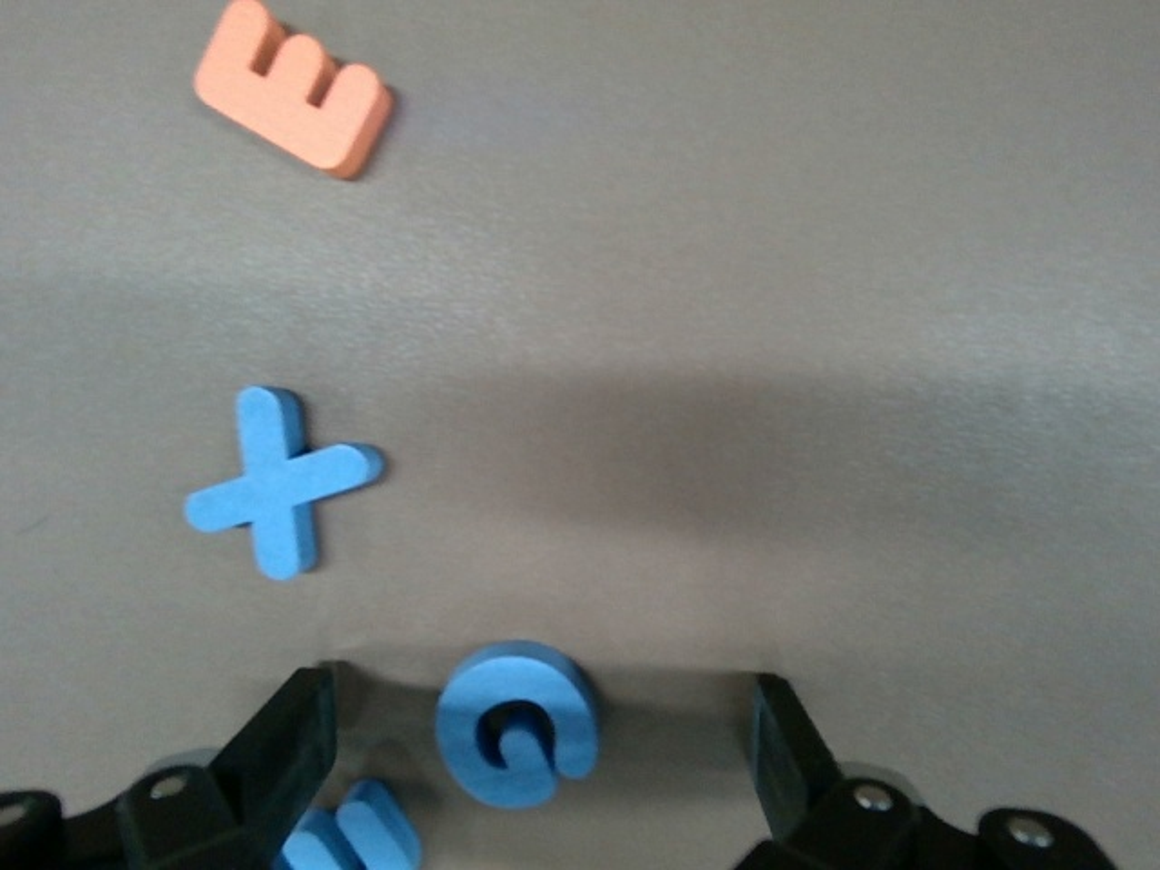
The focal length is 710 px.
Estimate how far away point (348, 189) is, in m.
0.137
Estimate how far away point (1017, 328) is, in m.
0.135
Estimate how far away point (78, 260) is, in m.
0.141
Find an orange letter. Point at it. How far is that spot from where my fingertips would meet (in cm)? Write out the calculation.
Where the fingertips would meet: pixel (541, 708), depth: about 16.4 cm
Orange letter: pixel (272, 82), depth: about 12.8 cm
Ahead = object depth - fingertip depth = 12.8 - 16.4 = -3.6 cm
Right of the fingertips: about -4.7 cm
Down from the fingertips: about -12.9 cm
Total distance = sqrt(ahead^2 + right^2 + down^2) = sqrt((-3.6)^2 + (-4.7)^2 + (-12.9)^2) = 14.2 cm
